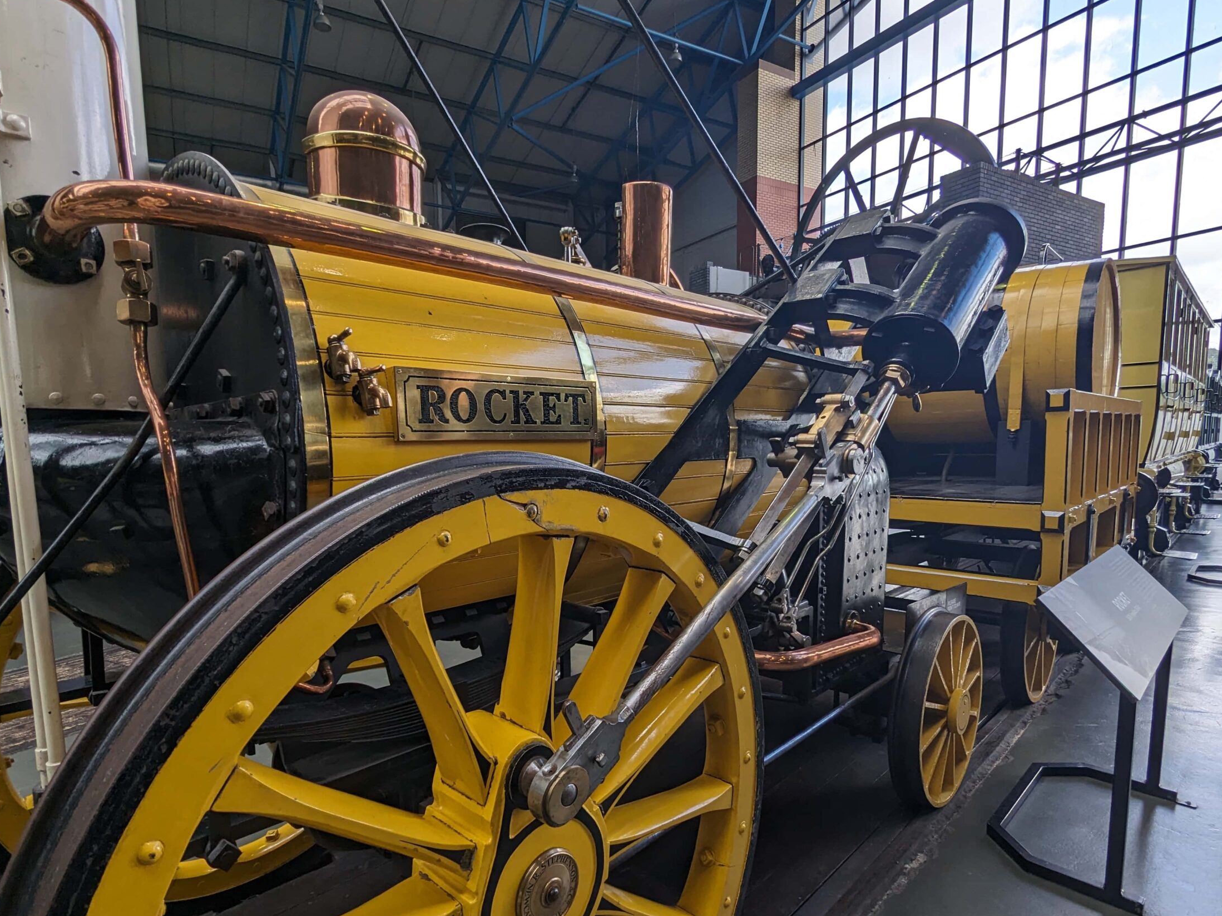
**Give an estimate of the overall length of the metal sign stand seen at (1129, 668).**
roughly 3.4 feet

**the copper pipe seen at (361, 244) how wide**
roughly 0.2 feet

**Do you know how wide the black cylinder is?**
roughly 0.8 feet

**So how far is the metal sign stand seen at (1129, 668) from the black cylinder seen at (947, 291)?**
roughly 3.9 feet

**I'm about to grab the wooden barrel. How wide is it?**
roughly 2.5 feet

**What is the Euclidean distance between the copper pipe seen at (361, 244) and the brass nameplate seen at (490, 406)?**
roughly 1.3 feet

